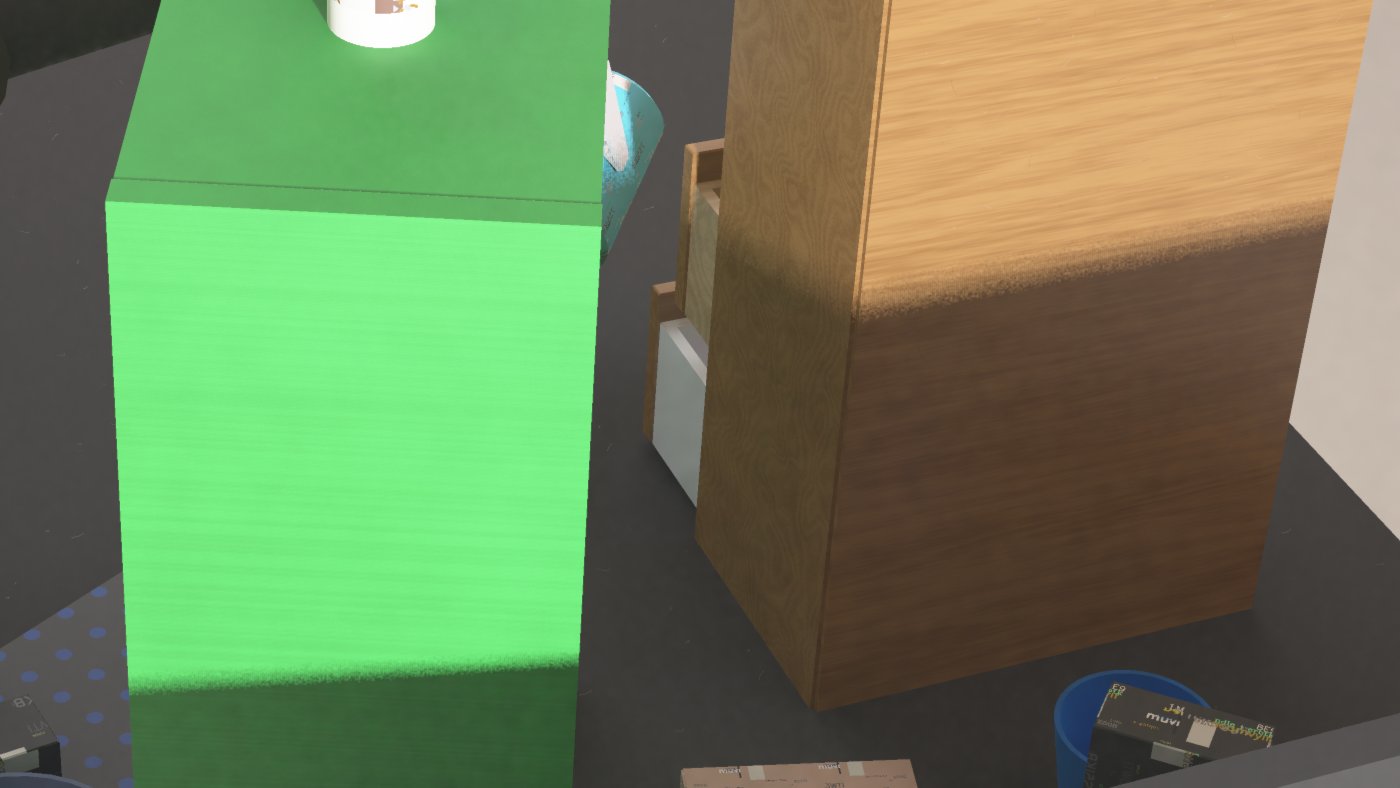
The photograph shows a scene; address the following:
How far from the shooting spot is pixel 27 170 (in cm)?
237.7

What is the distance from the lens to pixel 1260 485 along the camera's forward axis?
1996 mm

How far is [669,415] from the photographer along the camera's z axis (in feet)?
6.92

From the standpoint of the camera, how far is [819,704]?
6.397 feet

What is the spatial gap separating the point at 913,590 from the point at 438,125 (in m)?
0.72

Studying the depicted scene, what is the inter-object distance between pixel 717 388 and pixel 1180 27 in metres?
0.38

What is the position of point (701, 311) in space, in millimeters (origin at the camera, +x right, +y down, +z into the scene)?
(1, -50, 2025)

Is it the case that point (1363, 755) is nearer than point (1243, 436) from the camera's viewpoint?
Yes

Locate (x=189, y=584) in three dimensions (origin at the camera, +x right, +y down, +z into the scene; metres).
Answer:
(-0.200, 0.074, 1.319)

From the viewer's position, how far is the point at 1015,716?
6.431ft

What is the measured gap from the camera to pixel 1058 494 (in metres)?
1.93

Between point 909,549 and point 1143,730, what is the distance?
0.25 m

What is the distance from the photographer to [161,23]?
4.349 feet

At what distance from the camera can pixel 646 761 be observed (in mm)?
1909

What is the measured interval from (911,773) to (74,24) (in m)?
0.61

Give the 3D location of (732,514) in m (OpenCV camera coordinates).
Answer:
(0.019, 0.072, 2.012)

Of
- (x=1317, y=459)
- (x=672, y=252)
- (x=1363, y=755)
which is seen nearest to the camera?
(x=1363, y=755)

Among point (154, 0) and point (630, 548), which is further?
point (630, 548)

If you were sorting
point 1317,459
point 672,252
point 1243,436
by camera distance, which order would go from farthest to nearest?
1. point 672,252
2. point 1317,459
3. point 1243,436

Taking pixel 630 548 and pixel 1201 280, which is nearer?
pixel 1201 280

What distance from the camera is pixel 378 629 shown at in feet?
4.37

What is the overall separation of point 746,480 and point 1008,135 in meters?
0.32

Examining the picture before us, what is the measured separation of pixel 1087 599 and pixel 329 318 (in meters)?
0.84
